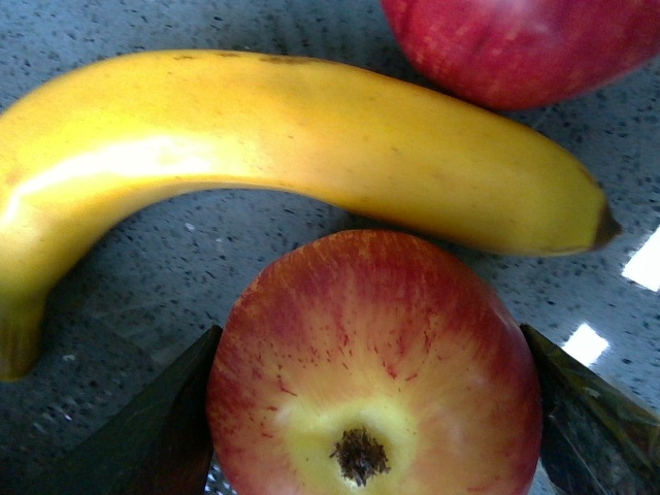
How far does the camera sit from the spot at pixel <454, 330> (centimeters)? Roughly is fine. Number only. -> 7
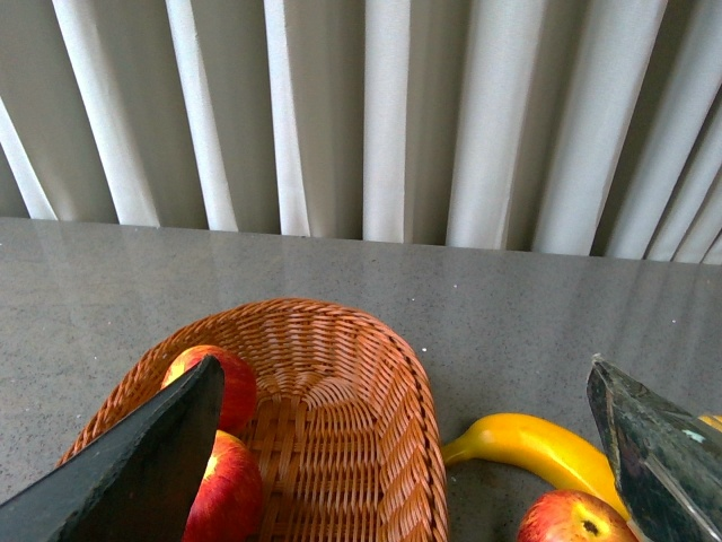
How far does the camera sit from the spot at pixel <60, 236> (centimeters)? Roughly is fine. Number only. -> 72
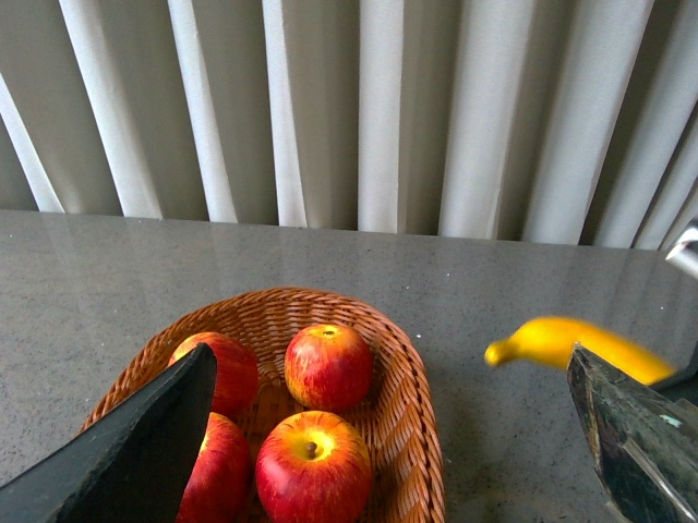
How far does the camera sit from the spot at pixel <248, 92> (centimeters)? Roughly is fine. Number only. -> 63
